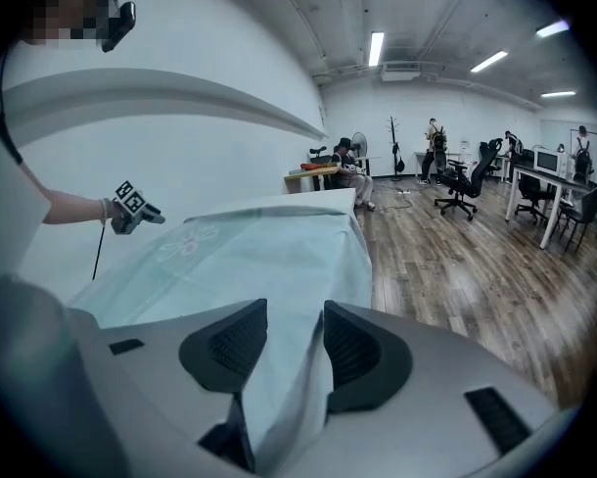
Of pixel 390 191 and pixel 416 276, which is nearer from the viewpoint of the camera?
pixel 416 276

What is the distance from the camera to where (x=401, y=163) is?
10.601 ft

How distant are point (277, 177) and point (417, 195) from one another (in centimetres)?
255.7

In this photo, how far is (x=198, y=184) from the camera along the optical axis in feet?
2.317

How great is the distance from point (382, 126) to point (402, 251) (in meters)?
4.064

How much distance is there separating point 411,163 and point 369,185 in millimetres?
3053

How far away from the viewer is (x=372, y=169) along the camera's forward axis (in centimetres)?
390.1

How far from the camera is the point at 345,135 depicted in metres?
3.666

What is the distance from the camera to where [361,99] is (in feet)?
9.803

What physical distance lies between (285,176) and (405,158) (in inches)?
159.22

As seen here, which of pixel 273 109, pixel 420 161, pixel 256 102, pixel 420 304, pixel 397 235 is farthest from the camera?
pixel 420 161

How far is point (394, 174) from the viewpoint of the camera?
360.0 centimetres

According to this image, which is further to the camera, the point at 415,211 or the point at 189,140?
the point at 415,211

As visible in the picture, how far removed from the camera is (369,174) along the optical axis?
3.119 meters

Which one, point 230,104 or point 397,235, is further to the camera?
point 397,235

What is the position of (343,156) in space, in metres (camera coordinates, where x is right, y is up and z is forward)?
(0.721, 1.322, 2.104)

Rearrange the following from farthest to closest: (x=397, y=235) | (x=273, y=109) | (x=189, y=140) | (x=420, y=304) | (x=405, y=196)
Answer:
1. (x=405, y=196)
2. (x=397, y=235)
3. (x=273, y=109)
4. (x=420, y=304)
5. (x=189, y=140)

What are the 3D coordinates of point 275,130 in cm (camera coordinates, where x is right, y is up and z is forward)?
(-26.4, 124.7, 143.9)

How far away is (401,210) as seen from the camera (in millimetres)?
1900

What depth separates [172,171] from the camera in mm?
554

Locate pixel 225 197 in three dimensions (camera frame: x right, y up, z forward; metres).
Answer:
(-0.495, 0.279, 0.909)

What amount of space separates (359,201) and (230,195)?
1.925 metres

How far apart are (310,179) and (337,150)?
71.4 centimetres
